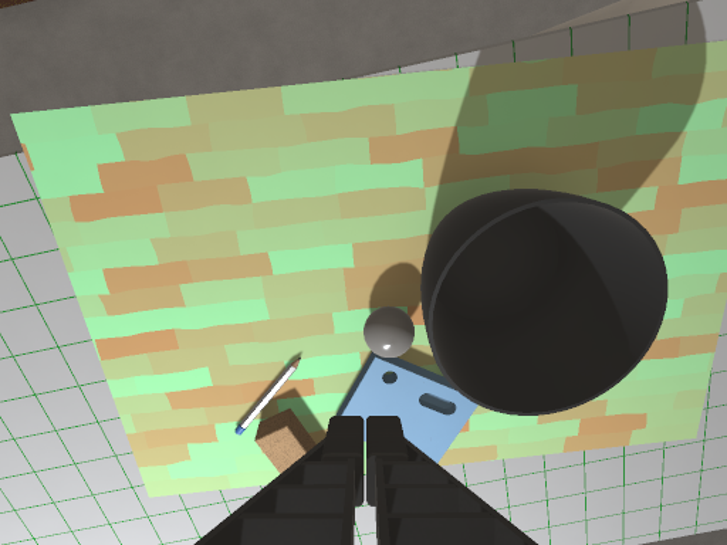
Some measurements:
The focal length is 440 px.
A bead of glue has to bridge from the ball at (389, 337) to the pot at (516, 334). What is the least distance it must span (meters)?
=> 0.019
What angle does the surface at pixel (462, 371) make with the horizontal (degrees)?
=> 86
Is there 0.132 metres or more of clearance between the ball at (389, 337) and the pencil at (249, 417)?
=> no
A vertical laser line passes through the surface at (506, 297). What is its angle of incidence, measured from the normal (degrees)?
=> 0
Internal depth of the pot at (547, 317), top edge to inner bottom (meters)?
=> 0.104
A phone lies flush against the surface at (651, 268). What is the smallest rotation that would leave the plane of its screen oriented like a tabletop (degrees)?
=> 88
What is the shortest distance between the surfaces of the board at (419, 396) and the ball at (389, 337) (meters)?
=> 0.009
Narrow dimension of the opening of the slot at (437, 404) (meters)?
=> 0.015
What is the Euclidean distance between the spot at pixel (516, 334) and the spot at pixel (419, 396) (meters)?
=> 0.103
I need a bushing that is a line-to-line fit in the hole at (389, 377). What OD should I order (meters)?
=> 0.014
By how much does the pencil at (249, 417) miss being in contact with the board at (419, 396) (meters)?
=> 0.055
